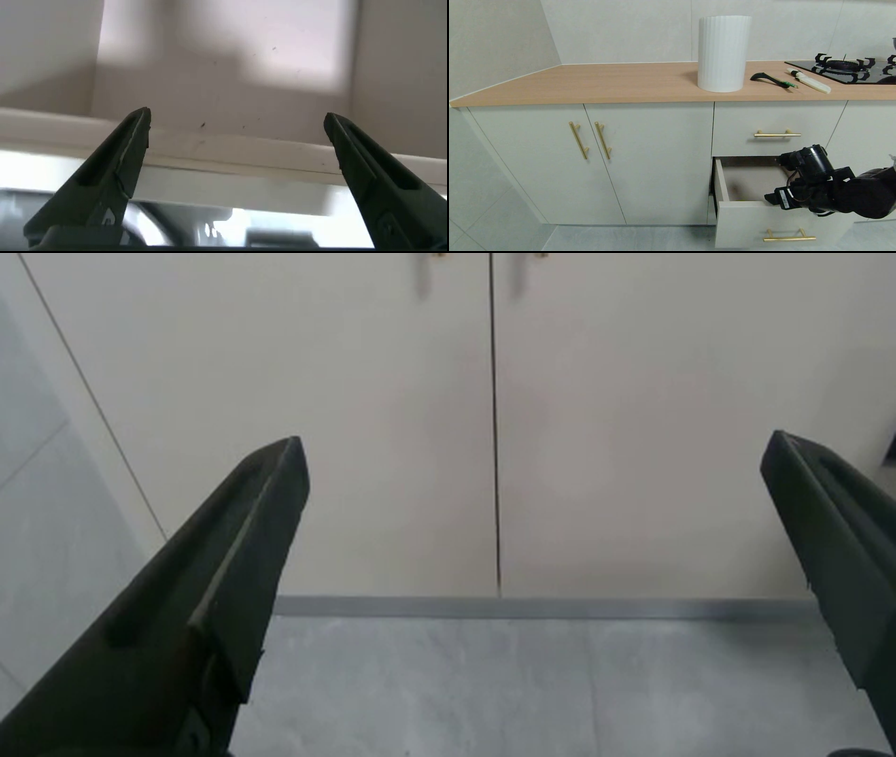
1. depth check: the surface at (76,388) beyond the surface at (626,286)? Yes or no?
yes
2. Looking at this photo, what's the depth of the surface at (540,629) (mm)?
879
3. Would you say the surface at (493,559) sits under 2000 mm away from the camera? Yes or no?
yes
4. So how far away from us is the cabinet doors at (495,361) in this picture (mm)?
567
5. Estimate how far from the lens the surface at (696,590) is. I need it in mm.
764
